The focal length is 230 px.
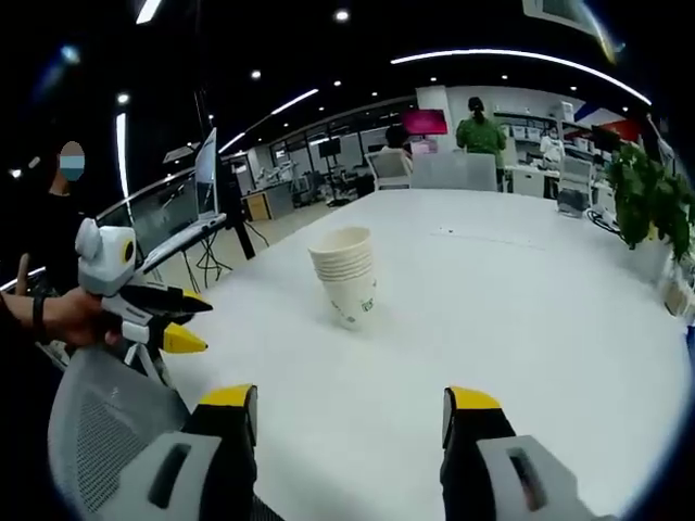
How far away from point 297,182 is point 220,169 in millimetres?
4822

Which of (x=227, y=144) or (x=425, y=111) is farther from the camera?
(x=227, y=144)

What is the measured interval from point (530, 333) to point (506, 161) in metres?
2.89

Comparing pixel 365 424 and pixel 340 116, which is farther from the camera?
pixel 340 116

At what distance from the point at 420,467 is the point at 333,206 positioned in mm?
4450

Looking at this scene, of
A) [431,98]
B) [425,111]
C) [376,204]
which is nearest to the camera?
[376,204]

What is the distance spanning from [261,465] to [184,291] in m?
0.23

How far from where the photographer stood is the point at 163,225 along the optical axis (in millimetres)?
3784

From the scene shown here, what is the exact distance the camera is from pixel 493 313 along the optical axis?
0.26 meters

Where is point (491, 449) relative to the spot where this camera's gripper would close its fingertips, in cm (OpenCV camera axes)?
(3.0, -0.6, -8.5)

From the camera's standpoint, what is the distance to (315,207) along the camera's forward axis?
4574 millimetres

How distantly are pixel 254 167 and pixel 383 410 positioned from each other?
6.17m

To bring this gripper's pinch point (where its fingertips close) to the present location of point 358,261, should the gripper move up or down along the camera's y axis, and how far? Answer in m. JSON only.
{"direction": "up", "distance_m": 0.075}

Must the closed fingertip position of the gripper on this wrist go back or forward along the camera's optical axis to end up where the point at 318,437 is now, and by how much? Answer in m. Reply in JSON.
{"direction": "forward", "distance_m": 0.045}

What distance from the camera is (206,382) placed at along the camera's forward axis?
9.66 inches

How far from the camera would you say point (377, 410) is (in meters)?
0.19

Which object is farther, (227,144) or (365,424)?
(227,144)

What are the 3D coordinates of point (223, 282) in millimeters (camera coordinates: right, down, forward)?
(-325, 8, 529)

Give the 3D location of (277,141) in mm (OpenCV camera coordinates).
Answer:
(-1853, -3598, 4954)

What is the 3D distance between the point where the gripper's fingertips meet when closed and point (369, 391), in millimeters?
102

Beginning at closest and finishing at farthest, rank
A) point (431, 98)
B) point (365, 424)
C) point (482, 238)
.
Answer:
point (365, 424), point (482, 238), point (431, 98)

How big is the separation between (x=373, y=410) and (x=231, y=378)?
186 millimetres

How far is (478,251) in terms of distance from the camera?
0.41 m

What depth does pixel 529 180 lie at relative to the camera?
1785 mm

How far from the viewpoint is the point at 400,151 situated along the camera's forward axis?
1.76 metres

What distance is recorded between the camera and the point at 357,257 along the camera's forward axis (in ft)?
0.78

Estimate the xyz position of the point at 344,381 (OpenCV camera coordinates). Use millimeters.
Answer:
(-4, 109, 228)
